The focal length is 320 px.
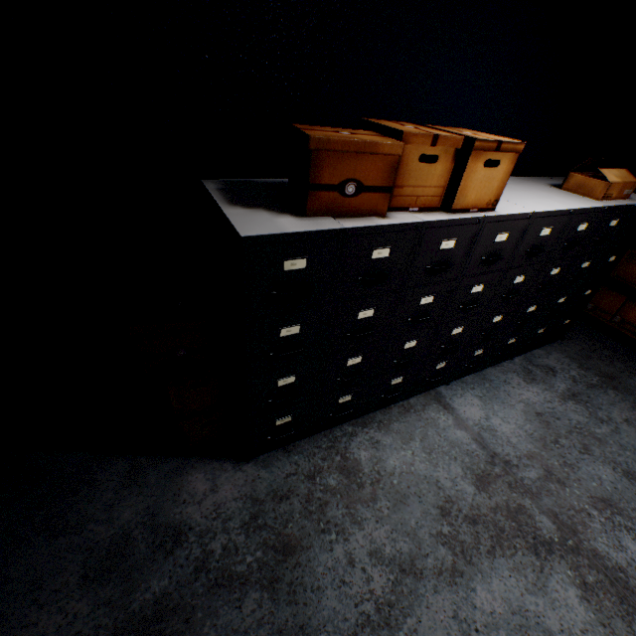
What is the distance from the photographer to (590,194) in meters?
2.11

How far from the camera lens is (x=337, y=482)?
1.76 meters

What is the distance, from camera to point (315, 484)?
5.72 feet

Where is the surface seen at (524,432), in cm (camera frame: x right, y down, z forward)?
(141, 79, 218)

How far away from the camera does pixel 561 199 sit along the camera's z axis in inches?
79.0

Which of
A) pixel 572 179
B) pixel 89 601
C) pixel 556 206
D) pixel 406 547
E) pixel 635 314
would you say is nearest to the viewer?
pixel 89 601

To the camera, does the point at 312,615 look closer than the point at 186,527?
Yes

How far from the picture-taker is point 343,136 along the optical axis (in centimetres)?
114

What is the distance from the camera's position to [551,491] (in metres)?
1.86

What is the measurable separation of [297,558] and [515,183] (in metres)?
2.68

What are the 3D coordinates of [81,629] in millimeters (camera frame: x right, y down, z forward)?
(-898, 1185, 1210)

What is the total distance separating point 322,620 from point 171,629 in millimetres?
593

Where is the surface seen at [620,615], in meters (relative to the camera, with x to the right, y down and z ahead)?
(1.36, 1.33, 1.42)

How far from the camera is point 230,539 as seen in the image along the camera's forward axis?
58.9 inches

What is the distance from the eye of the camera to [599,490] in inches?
74.7

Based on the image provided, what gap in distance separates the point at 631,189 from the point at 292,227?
8.35ft

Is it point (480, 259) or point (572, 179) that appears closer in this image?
point (480, 259)

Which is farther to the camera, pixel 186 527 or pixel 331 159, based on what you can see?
pixel 186 527

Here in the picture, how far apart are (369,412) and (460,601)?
101 centimetres

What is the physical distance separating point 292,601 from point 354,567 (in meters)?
0.30

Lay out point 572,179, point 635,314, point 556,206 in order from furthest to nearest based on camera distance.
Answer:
point 635,314 > point 572,179 > point 556,206

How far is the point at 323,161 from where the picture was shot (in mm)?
1133

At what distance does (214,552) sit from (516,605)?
1371 mm
